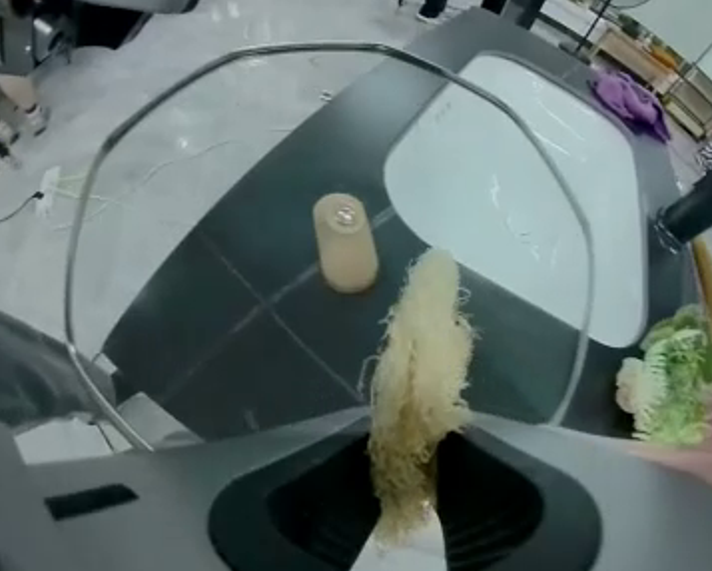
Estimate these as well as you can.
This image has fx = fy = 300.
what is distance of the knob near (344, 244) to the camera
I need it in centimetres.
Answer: 18.8
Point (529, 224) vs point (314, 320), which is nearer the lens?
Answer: point (314, 320)
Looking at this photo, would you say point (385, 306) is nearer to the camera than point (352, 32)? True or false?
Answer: true
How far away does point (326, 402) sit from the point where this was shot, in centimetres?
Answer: 17.4
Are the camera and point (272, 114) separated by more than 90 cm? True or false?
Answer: true
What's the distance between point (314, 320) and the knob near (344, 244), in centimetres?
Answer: 5.1
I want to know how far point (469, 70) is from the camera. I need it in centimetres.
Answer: 33.1
